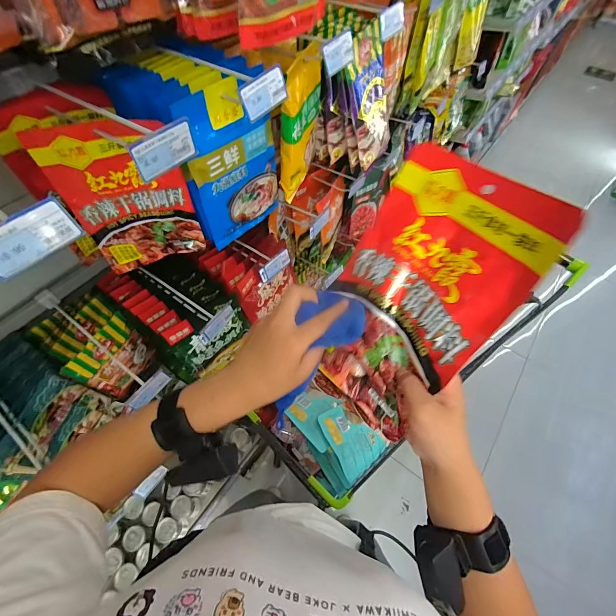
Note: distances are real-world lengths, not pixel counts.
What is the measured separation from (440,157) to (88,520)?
0.465m

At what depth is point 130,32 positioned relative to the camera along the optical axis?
40.8 centimetres

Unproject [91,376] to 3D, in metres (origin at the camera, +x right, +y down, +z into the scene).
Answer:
(-0.490, 0.154, 0.697)

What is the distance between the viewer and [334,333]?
12.37 inches

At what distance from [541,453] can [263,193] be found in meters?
2.098

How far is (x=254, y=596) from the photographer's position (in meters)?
0.204

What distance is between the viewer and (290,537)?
28.7 cm

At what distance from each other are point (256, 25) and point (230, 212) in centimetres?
28.7

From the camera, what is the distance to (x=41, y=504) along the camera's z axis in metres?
0.259

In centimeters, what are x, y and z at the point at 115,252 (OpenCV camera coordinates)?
(-36.7, -10.5, 58.7)

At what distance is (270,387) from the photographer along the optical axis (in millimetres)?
302

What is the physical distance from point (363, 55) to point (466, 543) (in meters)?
0.828

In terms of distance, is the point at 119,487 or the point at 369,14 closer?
the point at 119,487

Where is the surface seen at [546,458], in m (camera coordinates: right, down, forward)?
(1.334, 0.840, 1.727)

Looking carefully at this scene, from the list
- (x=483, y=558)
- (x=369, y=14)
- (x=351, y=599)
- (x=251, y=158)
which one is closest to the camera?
(x=351, y=599)

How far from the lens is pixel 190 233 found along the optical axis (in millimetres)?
620

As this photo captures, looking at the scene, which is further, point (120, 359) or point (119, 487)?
point (120, 359)

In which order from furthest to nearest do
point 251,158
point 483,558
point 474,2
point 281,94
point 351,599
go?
point 474,2
point 251,158
point 281,94
point 483,558
point 351,599

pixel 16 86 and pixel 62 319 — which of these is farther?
pixel 62 319

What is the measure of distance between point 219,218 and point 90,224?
0.215m

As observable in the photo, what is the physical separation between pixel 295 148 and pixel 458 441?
57.8 centimetres

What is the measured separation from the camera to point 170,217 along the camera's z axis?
0.570 meters

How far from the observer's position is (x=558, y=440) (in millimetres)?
1735
